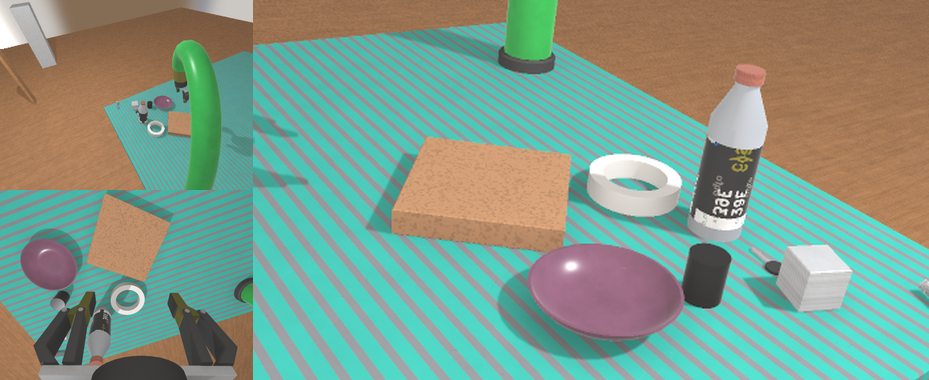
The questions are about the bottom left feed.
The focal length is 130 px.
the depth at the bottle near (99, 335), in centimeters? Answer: 33.2
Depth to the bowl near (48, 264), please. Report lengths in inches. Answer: 14.7
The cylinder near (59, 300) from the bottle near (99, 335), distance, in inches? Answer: 6.0
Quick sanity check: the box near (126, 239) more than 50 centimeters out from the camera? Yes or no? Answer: No
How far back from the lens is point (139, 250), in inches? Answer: 14.1
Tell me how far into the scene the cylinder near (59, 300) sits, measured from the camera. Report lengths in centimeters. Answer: 37.4
